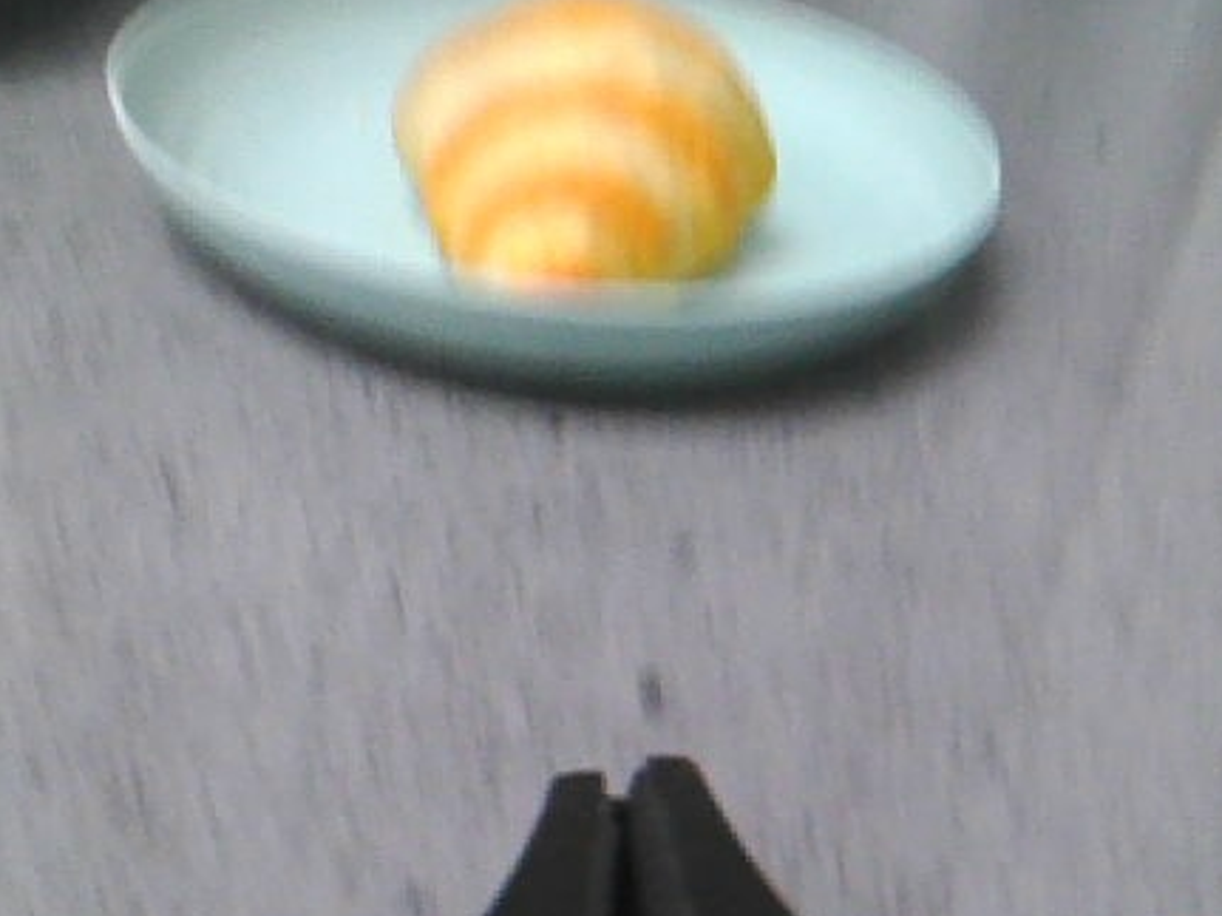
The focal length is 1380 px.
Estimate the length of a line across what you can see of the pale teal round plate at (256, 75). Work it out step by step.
Real size: about 19.5 cm
Edges: (119, 113), (993, 222)
Apparent size = sqrt((993 - 119)^2 + (222 - 113)^2) = 881 px
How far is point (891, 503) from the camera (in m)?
0.259
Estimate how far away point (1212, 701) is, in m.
0.223
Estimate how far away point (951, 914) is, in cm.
18.2
